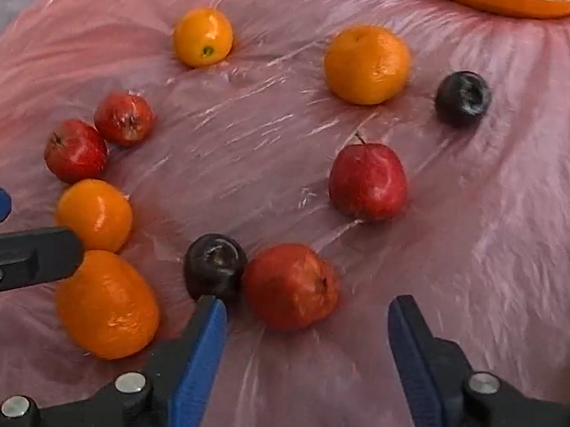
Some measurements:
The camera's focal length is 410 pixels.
Query: Would shifting the apple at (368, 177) a little to the left in the picture bring it closer to the orange at (106, 306) there?
Result: yes
Query: If the apple slid steadily rightward across the picture while the small red apple-like fruit at (77, 153) stayed put, would their side-to-side gap shrink at first?
Result: no
